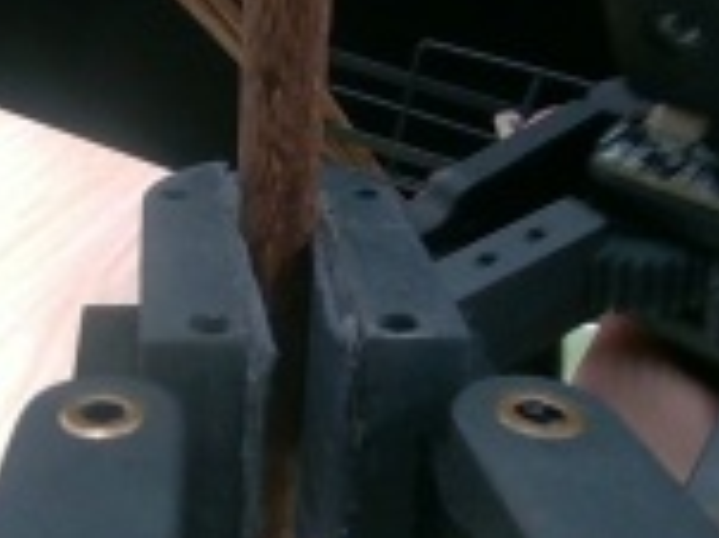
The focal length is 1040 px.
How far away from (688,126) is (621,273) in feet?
0.093

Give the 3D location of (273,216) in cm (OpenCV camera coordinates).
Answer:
(-0.8, -0.5, 9.6)

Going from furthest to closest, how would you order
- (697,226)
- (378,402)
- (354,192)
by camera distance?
(697,226), (354,192), (378,402)

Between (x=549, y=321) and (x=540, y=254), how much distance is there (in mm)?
15

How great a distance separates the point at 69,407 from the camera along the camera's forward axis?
0.233 ft

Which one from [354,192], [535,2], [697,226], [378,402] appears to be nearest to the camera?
[378,402]

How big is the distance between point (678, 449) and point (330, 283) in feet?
0.434

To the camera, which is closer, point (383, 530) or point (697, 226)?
point (383, 530)

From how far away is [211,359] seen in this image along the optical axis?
0.078 metres

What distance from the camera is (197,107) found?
4.286 ft

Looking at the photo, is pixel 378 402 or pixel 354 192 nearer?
pixel 378 402

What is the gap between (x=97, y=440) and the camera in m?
0.069

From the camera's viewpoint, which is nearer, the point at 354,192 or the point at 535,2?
the point at 354,192

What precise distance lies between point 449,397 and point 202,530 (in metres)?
0.022

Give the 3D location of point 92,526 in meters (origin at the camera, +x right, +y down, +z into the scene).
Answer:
(-0.016, 0.015, 0.061)

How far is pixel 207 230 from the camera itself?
0.326ft

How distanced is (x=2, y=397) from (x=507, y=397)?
15.34 inches

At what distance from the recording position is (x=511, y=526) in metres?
0.068

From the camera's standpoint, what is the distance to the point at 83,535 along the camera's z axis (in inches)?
2.34

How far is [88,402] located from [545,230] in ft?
0.417

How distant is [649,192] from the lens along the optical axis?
18.4cm

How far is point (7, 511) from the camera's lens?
0.198 ft

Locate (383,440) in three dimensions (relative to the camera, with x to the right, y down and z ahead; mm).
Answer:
(1, 13, 83)
